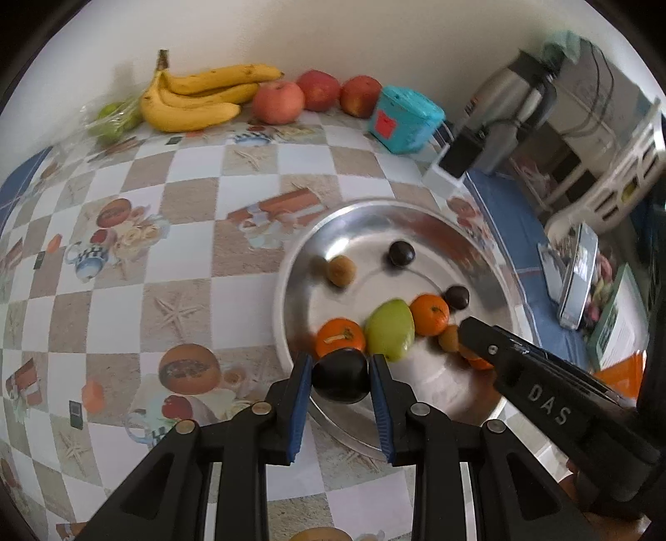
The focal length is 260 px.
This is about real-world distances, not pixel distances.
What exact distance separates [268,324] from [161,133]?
33.4 cm

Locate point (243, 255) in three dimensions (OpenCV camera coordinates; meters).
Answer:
(-0.083, -0.033, 0.214)

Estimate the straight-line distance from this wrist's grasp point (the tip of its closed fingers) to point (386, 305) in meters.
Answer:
0.080

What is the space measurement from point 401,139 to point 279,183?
0.618ft

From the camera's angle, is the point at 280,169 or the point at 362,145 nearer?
the point at 280,169

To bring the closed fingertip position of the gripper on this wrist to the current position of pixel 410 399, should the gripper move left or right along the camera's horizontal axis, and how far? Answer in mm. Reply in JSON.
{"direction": "right", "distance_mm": 26}

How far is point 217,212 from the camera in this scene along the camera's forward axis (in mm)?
224

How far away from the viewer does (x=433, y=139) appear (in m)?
0.391

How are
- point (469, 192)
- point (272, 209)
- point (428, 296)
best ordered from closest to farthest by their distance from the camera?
1. point (428, 296)
2. point (272, 209)
3. point (469, 192)

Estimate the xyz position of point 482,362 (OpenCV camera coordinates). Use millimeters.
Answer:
(132, 64, 201)

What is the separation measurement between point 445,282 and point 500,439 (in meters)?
0.218

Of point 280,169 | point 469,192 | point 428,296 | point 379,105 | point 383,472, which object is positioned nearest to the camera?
point 383,472

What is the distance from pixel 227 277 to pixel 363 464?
0.189m

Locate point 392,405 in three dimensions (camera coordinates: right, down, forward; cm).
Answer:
(1.9, 3.8, 7.9)

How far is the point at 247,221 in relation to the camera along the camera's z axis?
8.99 inches

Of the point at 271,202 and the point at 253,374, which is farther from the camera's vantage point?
the point at 271,202

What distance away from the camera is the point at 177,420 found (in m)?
0.147

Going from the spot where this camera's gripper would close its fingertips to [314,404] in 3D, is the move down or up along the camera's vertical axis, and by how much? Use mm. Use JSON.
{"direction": "down", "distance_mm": 35}

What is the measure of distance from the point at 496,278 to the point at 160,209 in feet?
1.191

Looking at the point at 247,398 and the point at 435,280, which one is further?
the point at 435,280

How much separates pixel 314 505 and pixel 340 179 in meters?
0.323

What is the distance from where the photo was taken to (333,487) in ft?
0.508

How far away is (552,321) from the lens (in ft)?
0.944

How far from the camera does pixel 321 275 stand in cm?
22.0

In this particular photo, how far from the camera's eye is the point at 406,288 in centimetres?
24.1

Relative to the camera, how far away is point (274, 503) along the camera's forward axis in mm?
139

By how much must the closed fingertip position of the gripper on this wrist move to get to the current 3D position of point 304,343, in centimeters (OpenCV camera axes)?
(-2.4, 0.2, 5.6)
